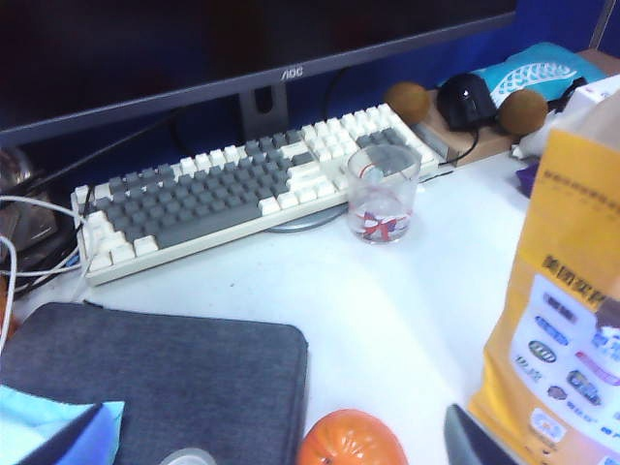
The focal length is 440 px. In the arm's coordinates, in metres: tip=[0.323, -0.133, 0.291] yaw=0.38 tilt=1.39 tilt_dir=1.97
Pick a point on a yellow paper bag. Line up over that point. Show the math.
Yellow paper bag: at (547, 399)
Going straight down, the gripper lands: below the picture
Error right in the picture ≈ 0.127 m
Error up in the picture ≈ 0.091 m
Picture right, in the arm's axes = (cos(yaw), sin(yaw)) = (cos(0.38), sin(0.38)) = (0.929, 0.371)
Picture up, in the arm's axes = (-sin(yaw), cos(yaw)) = (-0.371, 0.929)
Move = error right × picture right + error up × picture up = 0.127 × (0.929, 0.371) + 0.091 × (-0.371, 0.929) = (0.084, 0.132) m
Goal = tip + move = (0.323, -0.133) + (0.084, 0.132) = (0.407, -0.001) m
Length of the move = √(0.084² + 0.132²) = 0.156 m
Lined up already (within 0.02 m)? 0.156 ≥ 0.02, so no
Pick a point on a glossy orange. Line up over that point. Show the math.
Glossy orange: at (347, 436)
Going straight down, the gripper lands: below the picture
Error right in the picture ≈ 0.008 m
Error up in the picture ≈ 0.090 m
Picture right, in the arm's axes = (cos(yaw), sin(yaw)) = (cos(0.38), sin(0.38)) = (0.929, 0.371)
Picture up, in the arm's axes = (-sin(yaw), cos(yaw)) = (-0.371, 0.929)
Move = error right × picture right + error up × picture up = 0.008 × (0.929, 0.371) + 0.090 × (-0.371, 0.929) = (-0.026, 0.087) m
Goal = tip + move = (0.323, -0.133) + (-0.026, 0.087) = (0.297, -0.046) m
Length of the move = √((-0.026)² + 0.087²) = 0.091 m
Lined up already (within 0.02 m)? 0.091 ≥ 0.02, so no
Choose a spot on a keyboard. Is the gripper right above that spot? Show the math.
Keyboard: at (151, 217)
Going straight down, the gripper lands: below the picture
Error right in the picture ≈ -0.204 m
Error up in the picture ≈ 0.345 m
Picture right, in the arm's axes = (cos(yaw), sin(yaw)) = (cos(0.38), sin(0.38)) = (0.929, 0.371)
Picture up, in the arm's axes = (-sin(yaw), cos(yaw)) = (-0.371, 0.929)
Move = error right × picture right + error up × picture up = -0.204 × (0.929, 0.371) + 0.345 × (-0.371, 0.929) = (-0.318, 0.245) m
Goal = tip + move = (0.323, -0.133) + (-0.318, 0.245) = (0.005, 0.112) m
Length of the move = √((-0.318)² + 0.245²) = 0.401 m
Lined up (within 0.02 m)? 0.401 ≥ 0.02, so no
